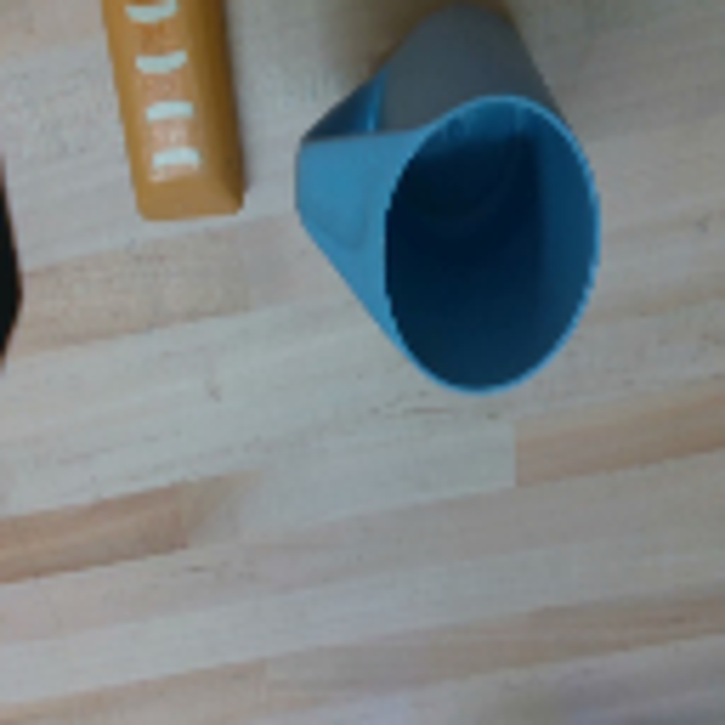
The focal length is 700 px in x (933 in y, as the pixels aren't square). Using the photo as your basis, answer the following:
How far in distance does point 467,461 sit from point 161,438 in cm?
16.9

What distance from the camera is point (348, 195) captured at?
24.2 centimetres

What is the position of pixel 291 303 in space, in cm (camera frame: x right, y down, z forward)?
(-3.7, -2.2, 35.6)

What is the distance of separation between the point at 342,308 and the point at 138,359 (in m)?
0.109

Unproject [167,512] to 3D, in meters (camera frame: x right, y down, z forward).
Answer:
(-0.113, 0.065, 0.403)

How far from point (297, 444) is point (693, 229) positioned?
0.219 meters

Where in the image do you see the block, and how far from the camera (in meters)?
(172,110), 0.292 meters

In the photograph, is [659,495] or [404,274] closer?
[404,274]

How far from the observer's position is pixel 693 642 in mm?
445

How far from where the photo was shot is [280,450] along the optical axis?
0.388 meters

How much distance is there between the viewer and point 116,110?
0.320 meters

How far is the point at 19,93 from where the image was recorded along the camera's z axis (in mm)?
317

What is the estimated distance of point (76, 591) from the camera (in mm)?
423

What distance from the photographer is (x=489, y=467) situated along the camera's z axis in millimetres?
394

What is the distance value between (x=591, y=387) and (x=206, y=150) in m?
0.218

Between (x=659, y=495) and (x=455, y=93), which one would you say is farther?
(x=659, y=495)

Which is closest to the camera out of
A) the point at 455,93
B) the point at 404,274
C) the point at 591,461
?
the point at 455,93

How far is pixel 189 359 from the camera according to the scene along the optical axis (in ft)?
1.204
